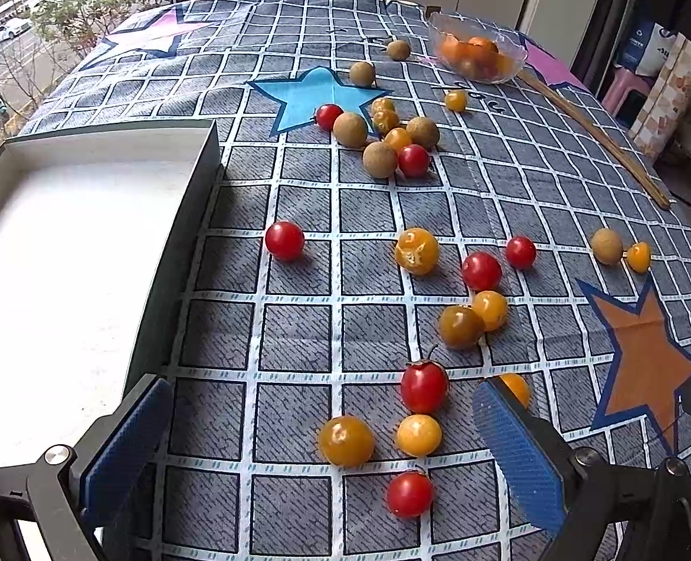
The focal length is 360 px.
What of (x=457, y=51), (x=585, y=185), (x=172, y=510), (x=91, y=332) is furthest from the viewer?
(x=457, y=51)

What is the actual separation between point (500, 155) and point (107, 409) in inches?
13.09

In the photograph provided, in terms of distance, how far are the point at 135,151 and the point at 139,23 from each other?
0.407 m

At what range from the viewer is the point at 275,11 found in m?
0.436

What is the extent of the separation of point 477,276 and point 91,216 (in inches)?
9.69

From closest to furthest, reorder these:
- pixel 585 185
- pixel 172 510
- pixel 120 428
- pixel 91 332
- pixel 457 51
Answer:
pixel 120 428 < pixel 172 510 < pixel 91 332 < pixel 585 185 < pixel 457 51

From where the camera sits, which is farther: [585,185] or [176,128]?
[585,185]

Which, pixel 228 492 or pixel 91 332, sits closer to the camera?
pixel 228 492

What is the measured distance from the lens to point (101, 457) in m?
0.061

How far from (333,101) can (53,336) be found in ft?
0.931

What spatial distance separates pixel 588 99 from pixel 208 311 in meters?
0.562

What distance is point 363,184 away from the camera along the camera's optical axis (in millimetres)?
241

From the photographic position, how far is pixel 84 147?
0.215 metres

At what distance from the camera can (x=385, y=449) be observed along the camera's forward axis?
15.3cm

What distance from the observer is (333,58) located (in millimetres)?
351

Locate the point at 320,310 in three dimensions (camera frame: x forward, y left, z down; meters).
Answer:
(0.186, 0.013, 0.015)

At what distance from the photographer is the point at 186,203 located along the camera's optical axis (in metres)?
0.176

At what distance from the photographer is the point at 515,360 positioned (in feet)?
0.597

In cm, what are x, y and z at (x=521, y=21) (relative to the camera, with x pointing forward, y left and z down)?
(119.9, -82.5, -115.8)

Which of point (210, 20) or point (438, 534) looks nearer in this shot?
point (438, 534)

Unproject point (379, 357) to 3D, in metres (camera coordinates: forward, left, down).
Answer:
(0.176, -0.017, 0.038)

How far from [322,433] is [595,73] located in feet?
6.307

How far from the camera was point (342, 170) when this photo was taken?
0.809ft
